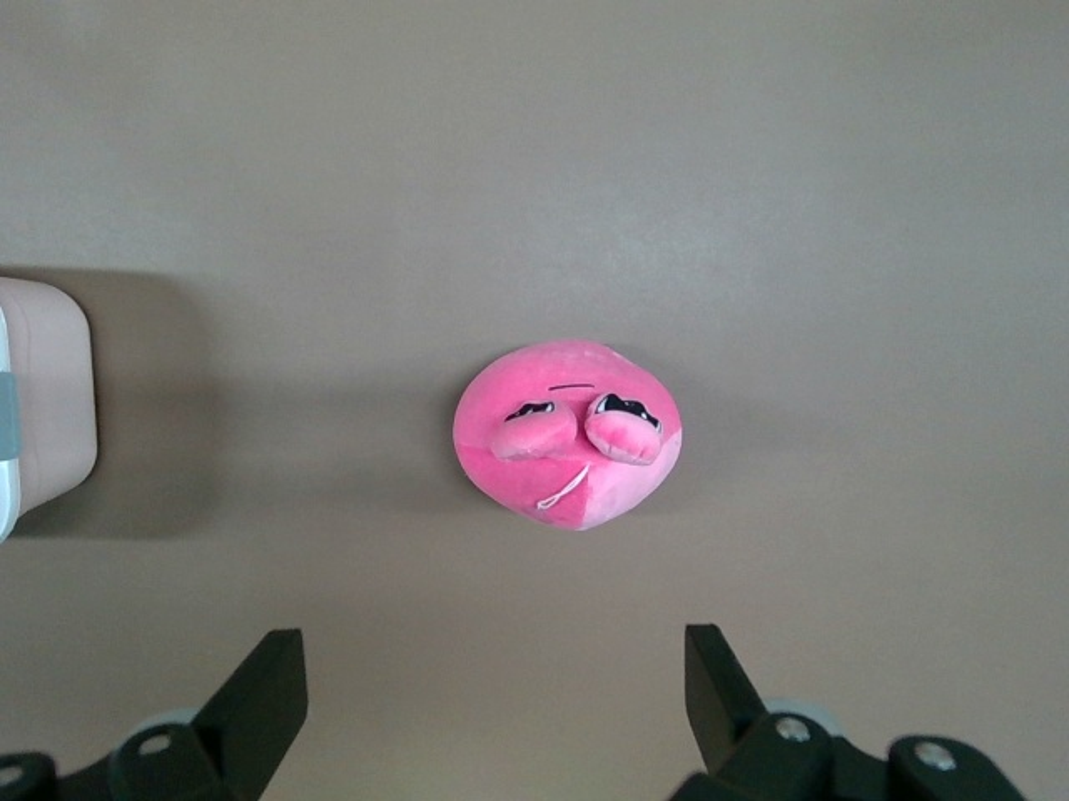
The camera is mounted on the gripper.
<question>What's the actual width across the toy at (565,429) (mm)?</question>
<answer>167 mm.</answer>
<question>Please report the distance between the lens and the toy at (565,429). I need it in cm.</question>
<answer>42.7 cm.</answer>
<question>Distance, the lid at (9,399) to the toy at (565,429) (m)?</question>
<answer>0.395 m.</answer>
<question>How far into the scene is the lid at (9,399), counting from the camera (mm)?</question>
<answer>455 mm.</answer>
